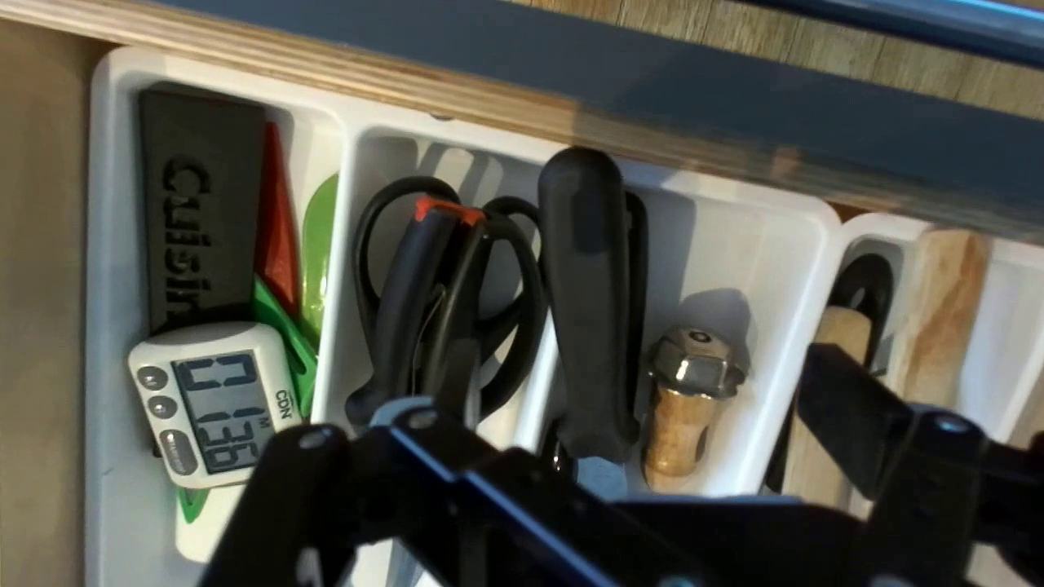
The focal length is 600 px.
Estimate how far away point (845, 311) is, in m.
0.244
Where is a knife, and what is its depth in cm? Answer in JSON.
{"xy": [582, 301], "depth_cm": 21.4}
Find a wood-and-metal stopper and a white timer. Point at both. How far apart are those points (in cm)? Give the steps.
Wood-and-metal stopper: at (688, 399), depth ≈ 25.3 cm
White timer: at (215, 404), depth ≈ 27.1 cm
Difference across the image ≈ 20.9 cm
Depth difference = 27.1 − 25.3 = 1.8 cm
Straight-line distance = √(difference across the image² + depth difference²) = √(20.9² + 1.8²) = 21.0 cm
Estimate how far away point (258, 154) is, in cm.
25.0
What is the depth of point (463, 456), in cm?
9.9
